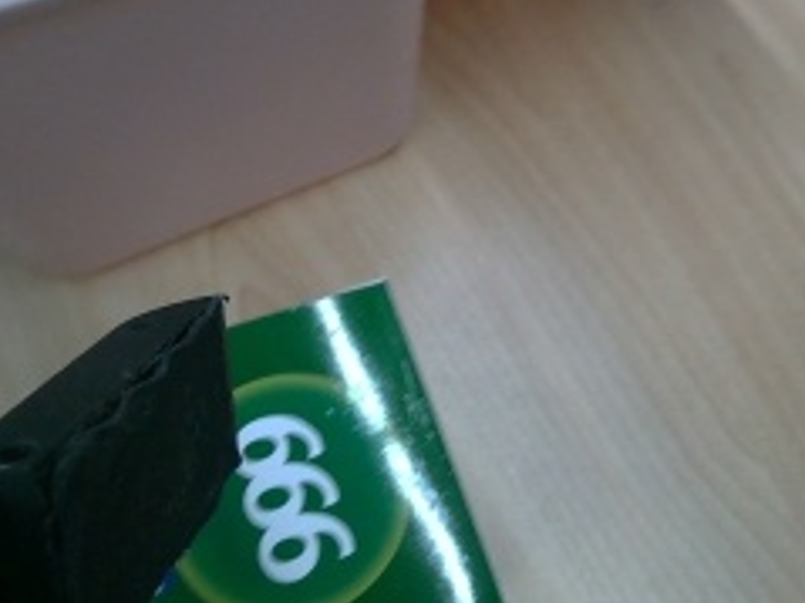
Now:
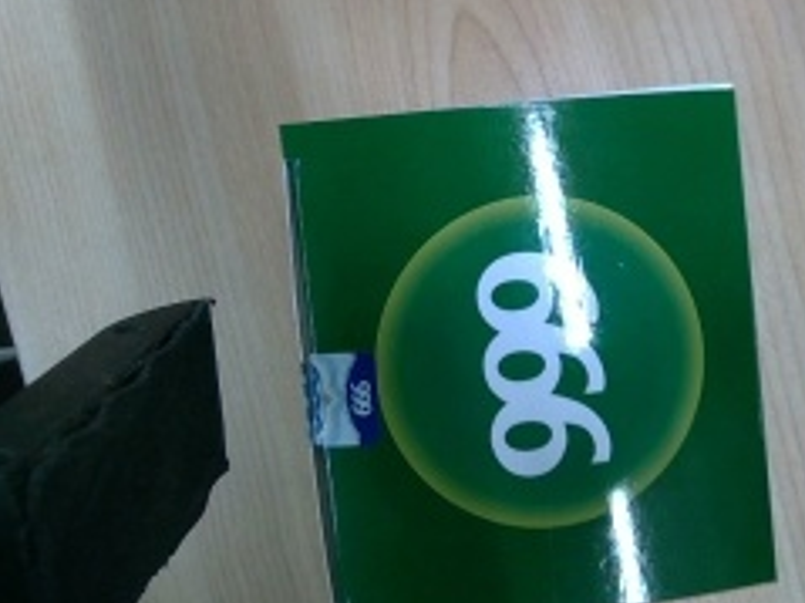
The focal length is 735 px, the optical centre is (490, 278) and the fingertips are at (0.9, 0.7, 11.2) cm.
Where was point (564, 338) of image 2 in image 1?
[300, 471]
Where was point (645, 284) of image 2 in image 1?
[348, 422]
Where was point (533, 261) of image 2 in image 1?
[270, 421]
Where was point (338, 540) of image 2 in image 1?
out of view
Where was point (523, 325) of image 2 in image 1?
[269, 469]
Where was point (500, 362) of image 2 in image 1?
[256, 500]
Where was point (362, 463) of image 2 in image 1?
out of view
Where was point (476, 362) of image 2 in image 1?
[239, 504]
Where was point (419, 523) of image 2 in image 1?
out of view
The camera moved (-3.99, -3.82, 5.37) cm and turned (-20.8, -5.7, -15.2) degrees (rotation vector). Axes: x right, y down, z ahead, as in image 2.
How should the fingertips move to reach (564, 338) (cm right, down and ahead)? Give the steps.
In image 1: (300, 471)
Lens distortion: small
Corrected for the turn = (300, 471) rotated by (20.8, 5.7, 15.2) degrees = (371, 157)
Shift in x = 371 − 564 = -193 px
Pixels from centre = 371 − 490 = -119 px
Depth = (focal length × move right − pixels from centre × move ahead) ÷ shift = (735 × (-3.99) − (-119) × 5.37) ÷ (-193) = (-2932.65 − (-639.03)) ÷ (-193) = -2293.62 ÷ (-193) = 11.9 cm
Right of the camera = (x − centre x) × depth ÷ focal length = (564 − 490) × 11.9 ÷ 735 = 1.2 cm
Down from the camera = (y − centre y) × depth ÷ focal length = (338 − 278) × 11.9 ÷ 735 = 1.0 cm
From the fingertips = (right, down, depth) − fingertips = (1.2, 1.0, 11.9) − (0.9, 0.7, 11.2) = (0.3, 0.3, 0.7) cm
Between the fingers? maybe
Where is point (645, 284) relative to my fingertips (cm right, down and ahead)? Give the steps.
In image 1: (348, 422)
Lens distortion: small
Corrected for the turn = (348, 422) rotated by (20.8, 5.7, 15.2) degrees = (425, 123)
Shift in x = 425 − 645 = -220 px
Pixels from centre = 425 − 490 = -65 px
Depth = (focal length × move right − pixels from centre × move ahead) ÷ shift = (735 × (-3.99) − (-65) × 5.37) ÷ (-220) = (-2932.65 − (-349.05)) ÷ (-220) = -2583.6 ÷ (-220) = 11.7 cm
Right of the camera = (x − centre x) × depth ÷ focal length = (645 − 490) × 11.7 ÷ 735 = 2.5 cm
Down from the camera = (y − centre y) × depth ÷ focal length = (284 − 278) × 11.7 ÷ 735 = 0.1 cm
From the fingertips = (right, down, depth) − fingertips = (2.5, 0.1, 11.7) − (0.9, 0.7, 11.2) = (1.6, -0.6, 0.5) cm
Between the fingers? maybe
